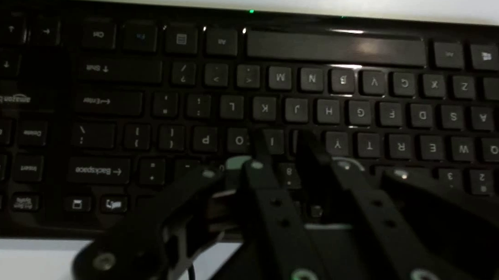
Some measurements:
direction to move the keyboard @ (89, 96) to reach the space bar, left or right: right
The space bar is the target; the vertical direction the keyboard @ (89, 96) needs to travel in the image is up.
